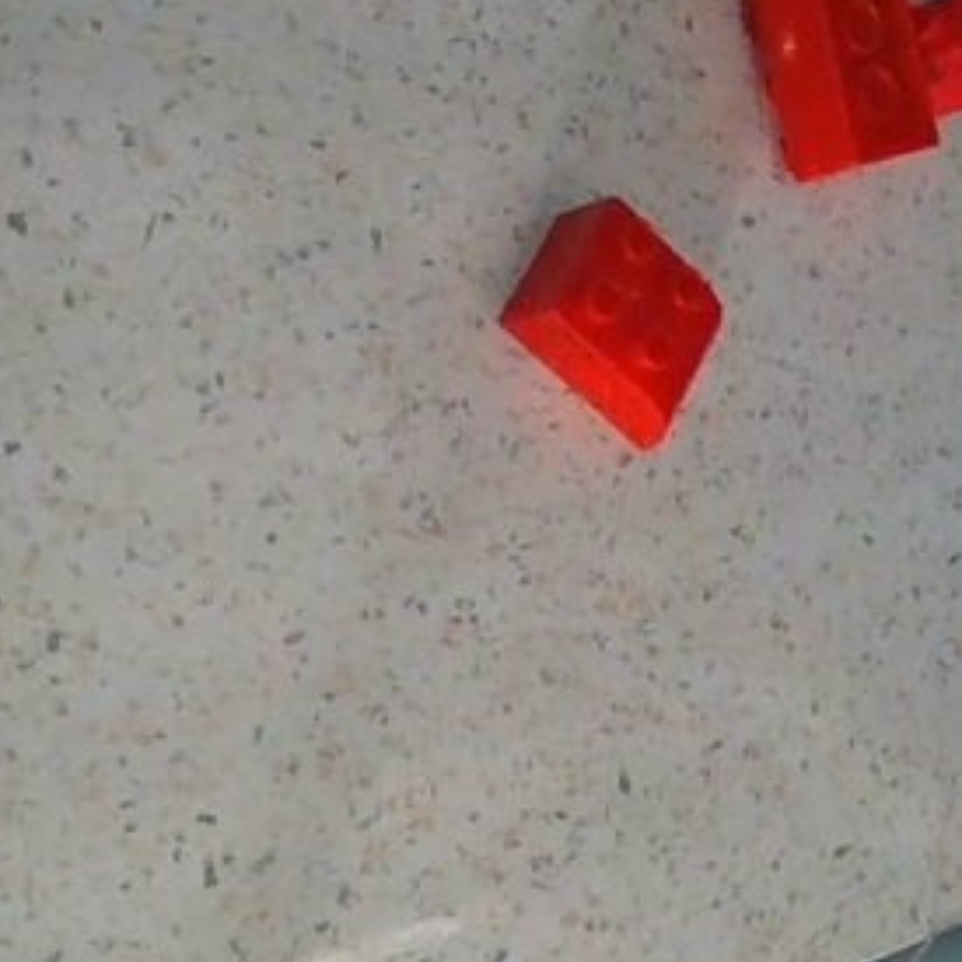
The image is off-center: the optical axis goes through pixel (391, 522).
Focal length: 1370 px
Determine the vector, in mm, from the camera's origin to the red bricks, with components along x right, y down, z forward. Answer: (45, -42, 280)
